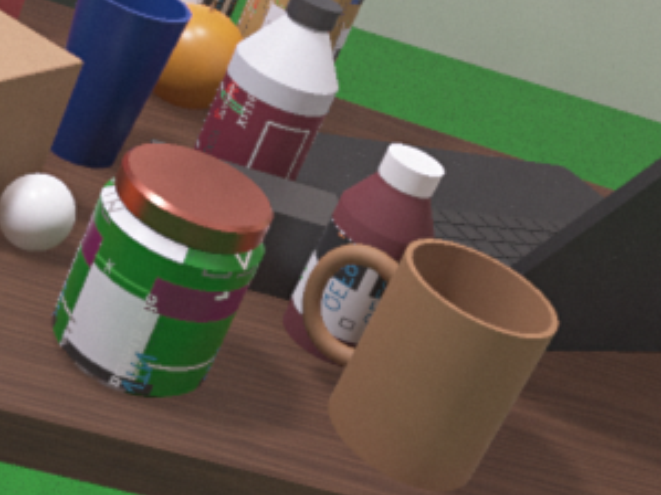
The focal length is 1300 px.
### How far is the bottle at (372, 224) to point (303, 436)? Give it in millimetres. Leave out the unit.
111

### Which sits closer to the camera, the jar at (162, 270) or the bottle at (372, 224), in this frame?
jar

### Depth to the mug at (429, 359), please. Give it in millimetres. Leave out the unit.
597

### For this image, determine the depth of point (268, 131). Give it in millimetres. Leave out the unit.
732

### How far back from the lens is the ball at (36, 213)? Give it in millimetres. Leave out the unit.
629

